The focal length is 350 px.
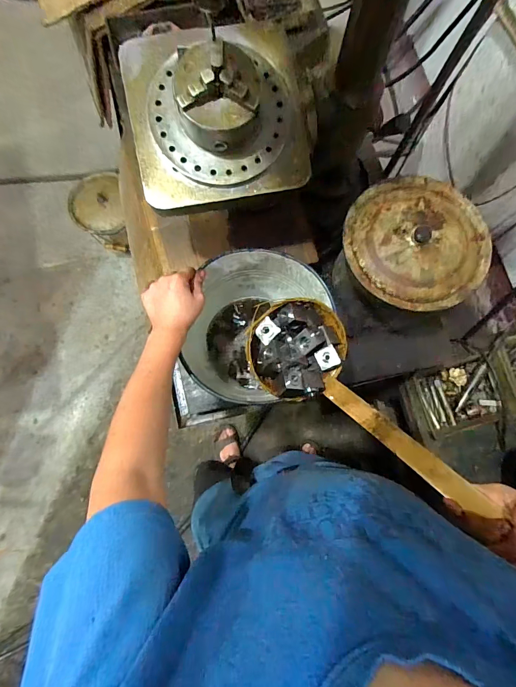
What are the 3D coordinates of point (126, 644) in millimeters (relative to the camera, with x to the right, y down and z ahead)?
(-75, 172, 198)

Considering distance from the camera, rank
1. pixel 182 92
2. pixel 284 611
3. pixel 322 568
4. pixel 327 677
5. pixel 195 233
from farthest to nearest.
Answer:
pixel 195 233 → pixel 182 92 → pixel 322 568 → pixel 284 611 → pixel 327 677

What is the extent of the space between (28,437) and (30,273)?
2.245 feet

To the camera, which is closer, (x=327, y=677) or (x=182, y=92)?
(x=327, y=677)

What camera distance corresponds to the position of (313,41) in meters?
0.961

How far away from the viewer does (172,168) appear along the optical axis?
0.536 metres

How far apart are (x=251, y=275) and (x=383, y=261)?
23.2 cm

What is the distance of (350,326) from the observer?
0.781 metres

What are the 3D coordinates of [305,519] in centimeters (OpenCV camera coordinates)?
(4.5, 16.6, 32.8)

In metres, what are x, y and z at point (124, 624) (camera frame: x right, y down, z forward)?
(-0.080, 0.168, 0.208)

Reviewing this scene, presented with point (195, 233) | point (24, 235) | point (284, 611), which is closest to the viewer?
point (284, 611)

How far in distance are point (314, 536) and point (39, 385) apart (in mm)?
1436

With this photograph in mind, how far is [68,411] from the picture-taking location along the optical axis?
4.582 feet

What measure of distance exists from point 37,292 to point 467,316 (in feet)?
5.943

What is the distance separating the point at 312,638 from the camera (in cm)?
19.6

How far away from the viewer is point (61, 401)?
1.386m

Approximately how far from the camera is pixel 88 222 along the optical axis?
4.173ft

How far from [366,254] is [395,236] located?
60mm

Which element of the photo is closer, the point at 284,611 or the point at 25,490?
the point at 284,611

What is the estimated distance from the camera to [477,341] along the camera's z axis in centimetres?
145.0

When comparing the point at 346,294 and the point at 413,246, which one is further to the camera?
the point at 346,294

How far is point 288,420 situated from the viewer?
139.2 centimetres

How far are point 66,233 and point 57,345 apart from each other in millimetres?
542
